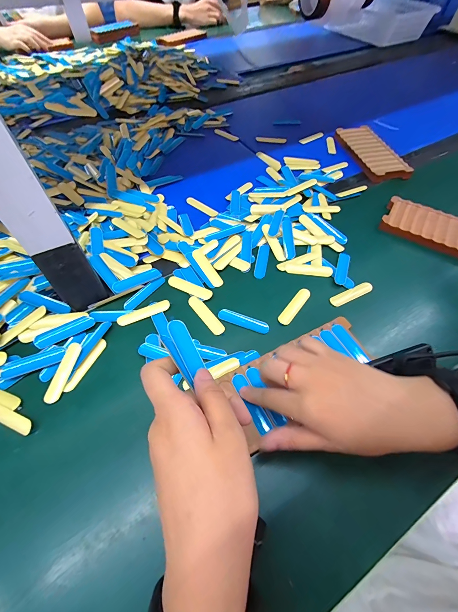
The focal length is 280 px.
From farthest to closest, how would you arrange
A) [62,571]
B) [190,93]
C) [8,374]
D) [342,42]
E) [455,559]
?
[342,42] → [190,93] → [455,559] → [8,374] → [62,571]

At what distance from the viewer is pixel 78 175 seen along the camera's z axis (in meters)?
0.482

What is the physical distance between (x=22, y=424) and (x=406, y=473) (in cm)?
35.3

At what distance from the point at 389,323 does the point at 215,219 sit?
0.909 feet

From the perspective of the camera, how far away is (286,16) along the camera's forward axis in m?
1.322

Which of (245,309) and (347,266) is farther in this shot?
(347,266)

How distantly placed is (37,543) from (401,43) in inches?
63.59

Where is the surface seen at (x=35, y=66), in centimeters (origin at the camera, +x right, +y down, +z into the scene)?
(-55.8, -69.5, 82.1)

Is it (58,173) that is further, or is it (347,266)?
(58,173)

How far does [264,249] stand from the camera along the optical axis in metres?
0.393

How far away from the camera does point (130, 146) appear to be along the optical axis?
0.526 metres

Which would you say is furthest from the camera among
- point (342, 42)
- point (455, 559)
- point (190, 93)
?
point (342, 42)

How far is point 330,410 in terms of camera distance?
0.661 ft

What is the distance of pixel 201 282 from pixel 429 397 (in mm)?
261

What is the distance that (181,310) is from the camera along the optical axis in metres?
0.340

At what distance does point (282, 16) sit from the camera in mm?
1345

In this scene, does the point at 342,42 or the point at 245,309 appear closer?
the point at 245,309

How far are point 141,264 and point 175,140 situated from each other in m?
0.341

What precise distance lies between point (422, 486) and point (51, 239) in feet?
1.293

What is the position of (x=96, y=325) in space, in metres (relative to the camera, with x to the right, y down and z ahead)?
(-0.155, 0.023, 0.331)

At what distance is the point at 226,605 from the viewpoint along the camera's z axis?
0.421ft

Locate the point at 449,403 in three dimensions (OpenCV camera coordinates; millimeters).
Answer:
(158, 70, 196)

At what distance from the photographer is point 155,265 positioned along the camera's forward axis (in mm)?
385
